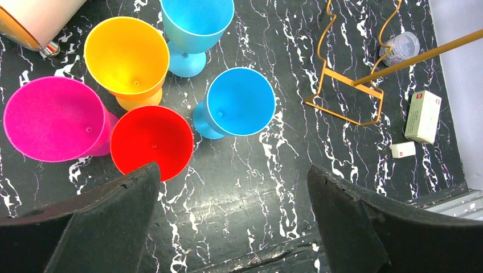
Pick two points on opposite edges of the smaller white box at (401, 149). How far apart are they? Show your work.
True span ≈ 5.7 cm
Endpoints: (391, 151), (415, 148)
Span in the image = √((415 - 391)² + (151 - 148)²) = 24 px
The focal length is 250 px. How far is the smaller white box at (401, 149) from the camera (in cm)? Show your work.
Distance = focal length · true span / span in the image = 250 · 5.7 / 24 = 59.4 cm
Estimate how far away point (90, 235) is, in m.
0.079
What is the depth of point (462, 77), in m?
0.623
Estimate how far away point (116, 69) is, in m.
0.324
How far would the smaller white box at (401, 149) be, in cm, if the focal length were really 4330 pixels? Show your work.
Distance = focal length · true span / span in the image = 4330 · 5.7 / 24 = 1028.4 cm
